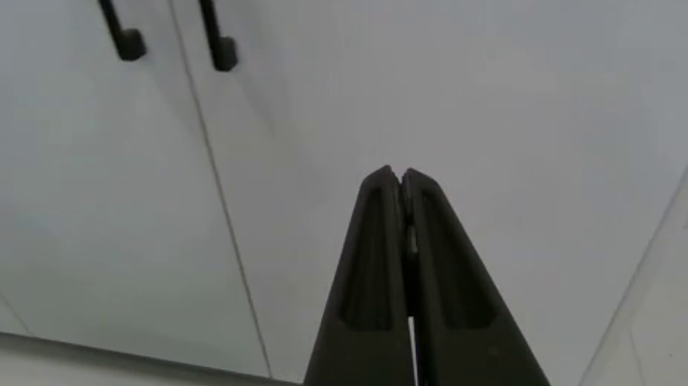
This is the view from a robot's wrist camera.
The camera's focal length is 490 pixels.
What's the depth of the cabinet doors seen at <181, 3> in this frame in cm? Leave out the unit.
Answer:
34.9
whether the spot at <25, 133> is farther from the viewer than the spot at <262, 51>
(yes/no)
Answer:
yes
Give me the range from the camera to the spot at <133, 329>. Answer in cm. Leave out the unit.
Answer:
66.6
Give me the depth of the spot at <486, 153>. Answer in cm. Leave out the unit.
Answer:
36.6
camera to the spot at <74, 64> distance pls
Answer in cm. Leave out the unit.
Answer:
41.5
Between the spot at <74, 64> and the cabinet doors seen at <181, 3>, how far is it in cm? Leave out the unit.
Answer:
13.0
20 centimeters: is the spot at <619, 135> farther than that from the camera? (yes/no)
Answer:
yes
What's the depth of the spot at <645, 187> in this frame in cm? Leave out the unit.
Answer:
35.8
